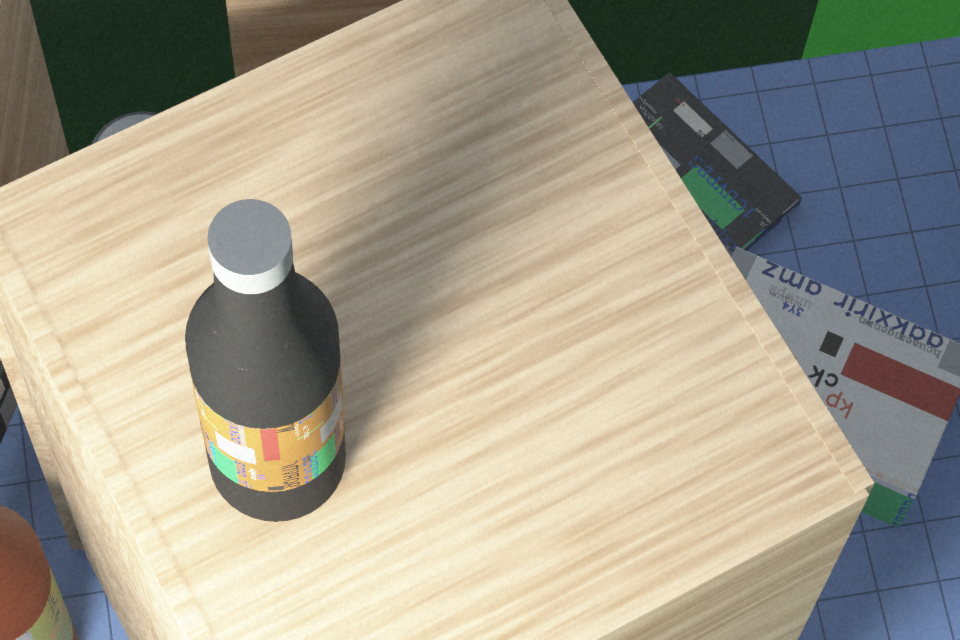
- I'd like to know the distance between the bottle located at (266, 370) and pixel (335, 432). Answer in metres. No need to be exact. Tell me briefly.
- About 0.1 metres, straight-line.
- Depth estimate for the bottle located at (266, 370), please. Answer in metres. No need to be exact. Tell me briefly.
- Estimated at 1.0 metres.
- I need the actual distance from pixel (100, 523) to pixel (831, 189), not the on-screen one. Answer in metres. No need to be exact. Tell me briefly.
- Close to 0.7 metres.
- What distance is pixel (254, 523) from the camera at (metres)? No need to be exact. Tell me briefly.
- 1.2 metres.
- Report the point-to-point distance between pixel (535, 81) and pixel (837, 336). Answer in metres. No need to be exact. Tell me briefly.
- Just about 0.5 metres.
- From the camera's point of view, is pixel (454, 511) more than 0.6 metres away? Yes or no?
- yes
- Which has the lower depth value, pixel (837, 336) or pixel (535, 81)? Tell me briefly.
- Should be pixel (535, 81).
